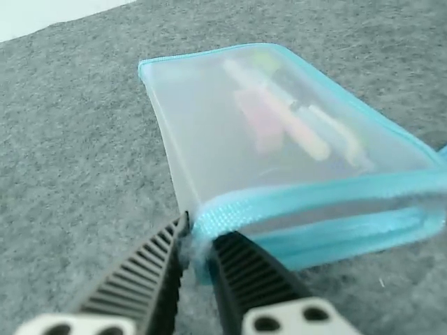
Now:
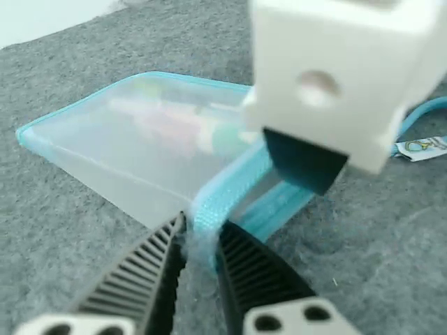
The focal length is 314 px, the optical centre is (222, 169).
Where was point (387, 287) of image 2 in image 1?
[438, 293]
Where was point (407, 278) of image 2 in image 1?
out of view
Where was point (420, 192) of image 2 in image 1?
out of view
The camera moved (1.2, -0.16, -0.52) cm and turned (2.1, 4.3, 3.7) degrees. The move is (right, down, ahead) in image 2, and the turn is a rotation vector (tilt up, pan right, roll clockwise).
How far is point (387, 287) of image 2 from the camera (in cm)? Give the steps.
Same point in image 1: (438, 293)
Lens distortion: small
With the camera's turn undone = (438, 293) rotated by (-2.1, -4.3, -3.7) degrees = (415, 287)
Shift in x = 415 - 387 = 28 px
Pixels from centre = 415 - 222 = 193 px
Depth = (focal length * move right - pixels from centre * move ahead) / shift = (314 * 1.2 - 193 * (-0.52)) / 28 = (376.8 - (-100.36)) / 28 = 477.16 / 28 = 17.0 cm
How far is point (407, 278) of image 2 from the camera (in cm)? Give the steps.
Same point in image 1: out of view, so can't triangulate
Depth ~ 16.4 cm
